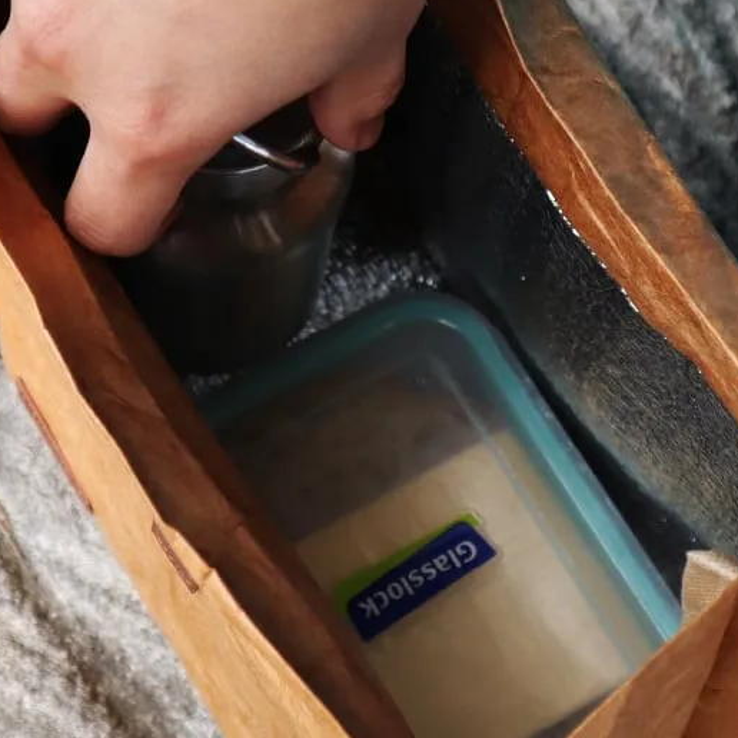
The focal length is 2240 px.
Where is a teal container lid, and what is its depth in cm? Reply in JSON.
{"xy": [484, 401], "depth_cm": 73.7}
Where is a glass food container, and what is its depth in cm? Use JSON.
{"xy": [448, 535], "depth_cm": 70.4}
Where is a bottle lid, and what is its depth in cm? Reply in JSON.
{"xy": [262, 156], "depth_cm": 62.1}
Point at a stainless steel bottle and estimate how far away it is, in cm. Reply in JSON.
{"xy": [243, 246], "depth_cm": 68.1}
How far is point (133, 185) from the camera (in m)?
0.595
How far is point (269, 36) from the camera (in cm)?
56.1
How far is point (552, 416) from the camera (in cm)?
73.6
